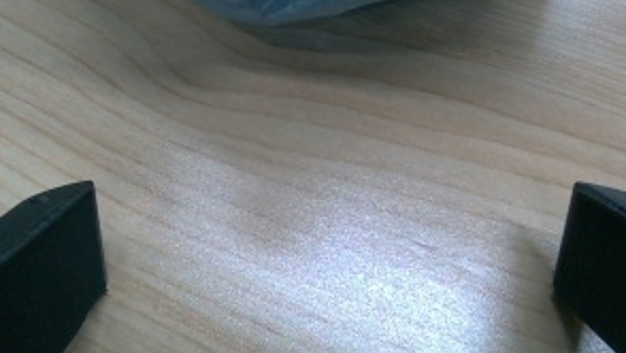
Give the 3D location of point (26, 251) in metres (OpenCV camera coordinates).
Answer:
(-0.040, 0.011, 0.062)

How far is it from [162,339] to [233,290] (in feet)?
0.057

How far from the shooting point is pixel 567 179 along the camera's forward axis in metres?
0.115

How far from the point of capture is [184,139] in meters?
0.114

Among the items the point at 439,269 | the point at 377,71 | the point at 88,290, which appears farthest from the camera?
the point at 377,71

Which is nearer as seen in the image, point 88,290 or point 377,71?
point 88,290

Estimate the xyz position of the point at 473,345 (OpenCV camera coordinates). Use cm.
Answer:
(3.3, 3.5, 9.8)

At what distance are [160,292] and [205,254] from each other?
0.041ft

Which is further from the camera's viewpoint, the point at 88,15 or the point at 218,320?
the point at 88,15

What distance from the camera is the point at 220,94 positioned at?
12.0cm

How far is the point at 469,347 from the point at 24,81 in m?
0.126

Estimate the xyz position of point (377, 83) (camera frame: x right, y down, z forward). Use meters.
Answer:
(0.017, -0.025, 0.124)

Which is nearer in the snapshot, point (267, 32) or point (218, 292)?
point (218, 292)

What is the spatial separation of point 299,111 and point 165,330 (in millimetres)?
61

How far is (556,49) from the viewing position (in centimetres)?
13.2

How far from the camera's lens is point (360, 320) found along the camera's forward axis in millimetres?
99

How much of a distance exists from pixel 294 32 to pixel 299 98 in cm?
2.2

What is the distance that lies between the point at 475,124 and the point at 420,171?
21 millimetres

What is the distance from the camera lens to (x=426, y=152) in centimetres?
11.6

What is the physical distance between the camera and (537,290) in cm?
10.4

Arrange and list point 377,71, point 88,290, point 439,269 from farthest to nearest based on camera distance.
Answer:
1. point 377,71
2. point 439,269
3. point 88,290

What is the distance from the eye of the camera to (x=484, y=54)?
0.130 metres

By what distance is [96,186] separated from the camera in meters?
0.108
